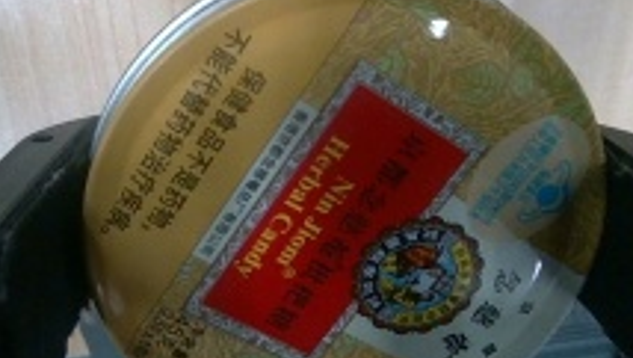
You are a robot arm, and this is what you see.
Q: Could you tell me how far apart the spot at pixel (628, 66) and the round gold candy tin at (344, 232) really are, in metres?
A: 0.192 metres
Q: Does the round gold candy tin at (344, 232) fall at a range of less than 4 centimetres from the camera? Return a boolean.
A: false
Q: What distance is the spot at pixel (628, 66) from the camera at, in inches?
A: 9.2 inches
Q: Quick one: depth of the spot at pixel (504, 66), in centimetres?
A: 7.8 centimetres
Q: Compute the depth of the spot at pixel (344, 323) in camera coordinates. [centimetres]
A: 8.7 centimetres
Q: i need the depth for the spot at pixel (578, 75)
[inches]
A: 9.1 inches
